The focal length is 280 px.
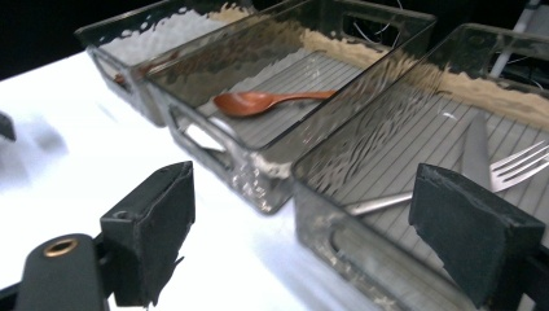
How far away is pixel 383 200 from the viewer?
0.221 meters

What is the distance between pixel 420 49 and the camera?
288mm

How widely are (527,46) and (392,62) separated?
0.394 ft

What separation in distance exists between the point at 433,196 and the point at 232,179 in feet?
0.546

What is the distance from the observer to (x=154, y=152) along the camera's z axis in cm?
29.1

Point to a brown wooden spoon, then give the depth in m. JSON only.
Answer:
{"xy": [259, 101], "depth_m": 0.310}

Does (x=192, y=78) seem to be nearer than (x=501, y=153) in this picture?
No

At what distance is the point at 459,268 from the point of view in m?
0.076

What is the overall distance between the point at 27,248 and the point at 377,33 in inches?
65.87

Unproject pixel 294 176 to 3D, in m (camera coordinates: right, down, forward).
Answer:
(0.011, 0.012, 0.156)

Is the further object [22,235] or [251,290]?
[22,235]

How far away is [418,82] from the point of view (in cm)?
25.5

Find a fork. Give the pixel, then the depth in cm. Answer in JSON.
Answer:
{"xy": [517, 166], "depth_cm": 24.1}

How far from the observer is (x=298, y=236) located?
204 mm

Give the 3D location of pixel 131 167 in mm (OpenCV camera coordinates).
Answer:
(-141, 12, 278)

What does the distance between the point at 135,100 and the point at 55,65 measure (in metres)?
0.258

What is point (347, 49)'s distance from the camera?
1.240 ft

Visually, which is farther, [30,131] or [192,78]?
[30,131]

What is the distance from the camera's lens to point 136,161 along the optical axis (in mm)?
283
